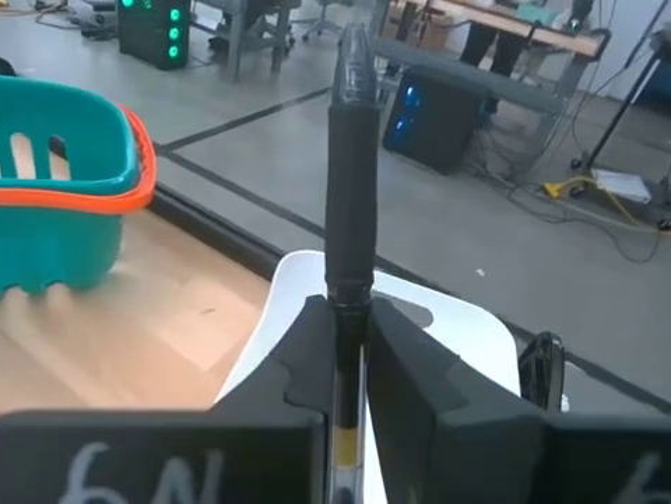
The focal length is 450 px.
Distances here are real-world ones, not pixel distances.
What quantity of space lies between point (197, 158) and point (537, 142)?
186.2 centimetres

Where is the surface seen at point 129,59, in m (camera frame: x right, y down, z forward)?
(-1.343, -1.252, 2.870)

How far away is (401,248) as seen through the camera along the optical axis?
75.54 inches

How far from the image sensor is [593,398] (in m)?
1.480

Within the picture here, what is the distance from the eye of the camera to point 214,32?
9.751ft

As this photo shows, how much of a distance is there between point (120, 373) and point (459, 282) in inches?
65.33

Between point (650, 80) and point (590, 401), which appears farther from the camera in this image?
point (650, 80)

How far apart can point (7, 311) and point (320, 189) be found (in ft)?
6.160

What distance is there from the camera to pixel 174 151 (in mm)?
2097

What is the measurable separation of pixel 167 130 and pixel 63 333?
214.9cm

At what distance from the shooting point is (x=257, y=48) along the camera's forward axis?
314.0cm

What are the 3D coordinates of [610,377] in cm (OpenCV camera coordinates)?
(91.2, 41.7, 157.5)

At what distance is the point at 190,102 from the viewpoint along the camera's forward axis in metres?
2.546

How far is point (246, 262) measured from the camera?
0.374 meters

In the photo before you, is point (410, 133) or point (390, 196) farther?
point (410, 133)

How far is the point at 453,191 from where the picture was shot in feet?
8.012

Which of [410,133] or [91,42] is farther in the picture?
[91,42]

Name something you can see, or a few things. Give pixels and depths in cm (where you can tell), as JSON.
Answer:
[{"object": "white bin", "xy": [431, 329]}, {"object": "black pen", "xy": [350, 184], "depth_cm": 8.8}]
